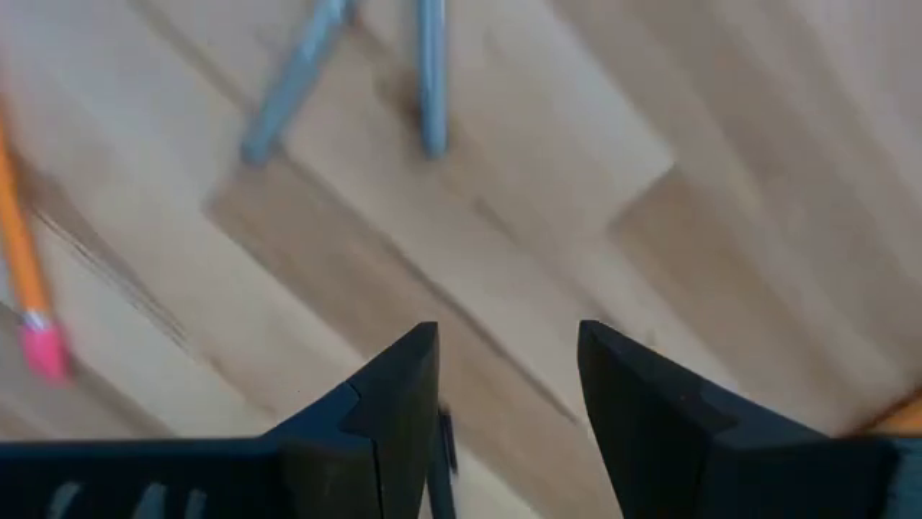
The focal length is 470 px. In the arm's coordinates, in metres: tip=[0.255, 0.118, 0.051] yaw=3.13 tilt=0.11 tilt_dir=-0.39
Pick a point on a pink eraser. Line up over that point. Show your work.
Pink eraser: at (43, 340)
Where the gripper would land: (516, 259)
Gap right in the picture ≈ -0.181 m
Gap up in the picture ≈ -0.035 m
Picture right, in the arm's axes = (cos(yaw), sin(yaw)) = (cos(3.13), sin(3.13)) = (-1.000, 0.012)
Picture up, in the arm's axes = (-sin(yaw), cos(yaw)) = (-0.012, -1.000)
Move = gap right × picture right + gap up × picture up = -0.181 × (-1.000, 0.012) + (-0.035) × (-0.012, -1.000) = (0.181, 0.033) m
Target = tip + move = (0.255, 0.118) + (0.181, 0.033) = (0.436, 0.151) m
Length of the move = √(0.181² + 0.033²) = 0.184 m
Lined up before the move (within 0.02 m)? 0.184 ≥ 0.02, so no
